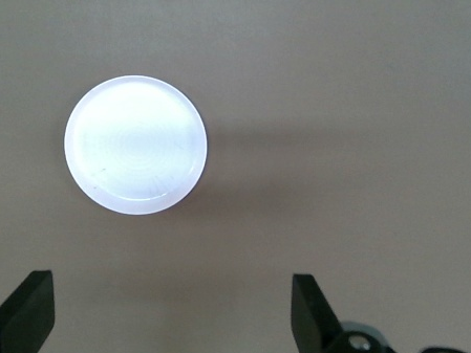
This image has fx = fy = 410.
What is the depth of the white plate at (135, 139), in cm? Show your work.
Physical span ≈ 18.4 cm
Edges: (65, 145), (206, 145)
Span in pixels = 206 - 65 = 141 px
Depth = focal length * physical span / span in pixels = 410 * 18.4 / 141 = 53.5 cm
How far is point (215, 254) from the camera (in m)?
0.577
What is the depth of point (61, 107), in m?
0.537
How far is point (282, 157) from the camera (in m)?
0.556
